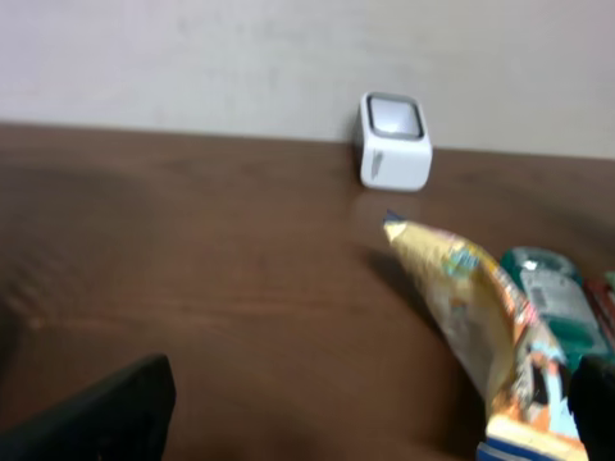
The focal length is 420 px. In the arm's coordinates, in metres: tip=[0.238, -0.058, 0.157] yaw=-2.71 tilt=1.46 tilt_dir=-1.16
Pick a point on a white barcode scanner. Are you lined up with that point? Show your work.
White barcode scanner: at (393, 142)
Where the gripper would land, going straight down: below the picture
Offset right in the picture ≈ 0.047 m
Offset up in the picture ≈ 0.423 m
Picture right, in the arm's axes = (cos(yaw), sin(yaw)) = (cos(-2.71), sin(-2.71)) = (-0.908, -0.418)
Picture up, in the arm's axes = (-sin(yaw), cos(yaw)) = (0.418, -0.908)
Move = offset right · picture right + offset up · picture up = 0.047 · (-0.908, -0.418) + 0.423 · (0.418, -0.908) = (0.134, -0.404) m
Goal = tip + move = (0.238, -0.058) + (0.134, -0.404) = (0.372, -0.462) m
Length of the move = √(0.134² + (-0.404)²) = 0.426 m
Lined up (within 0.02 m)? 0.426 ≥ 0.02, so no
